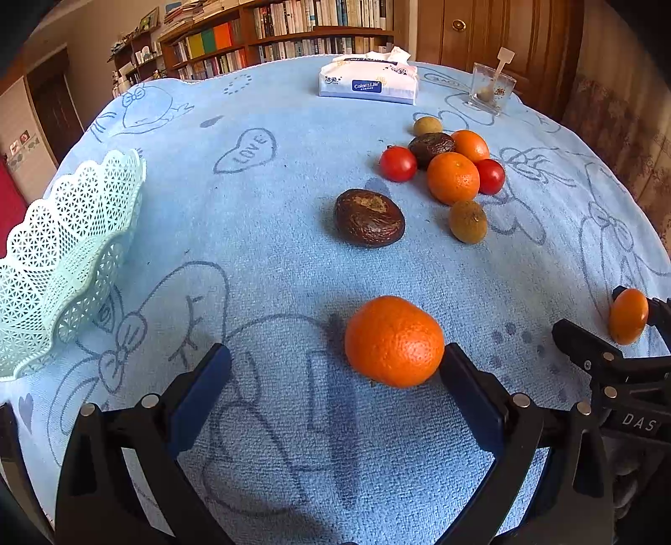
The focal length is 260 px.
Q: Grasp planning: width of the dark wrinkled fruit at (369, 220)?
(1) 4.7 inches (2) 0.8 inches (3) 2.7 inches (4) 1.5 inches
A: 4
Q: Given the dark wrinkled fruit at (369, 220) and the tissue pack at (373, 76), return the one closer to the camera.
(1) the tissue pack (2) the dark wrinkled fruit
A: 2
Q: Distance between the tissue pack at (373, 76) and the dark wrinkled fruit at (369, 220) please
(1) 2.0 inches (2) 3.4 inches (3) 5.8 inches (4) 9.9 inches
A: 4
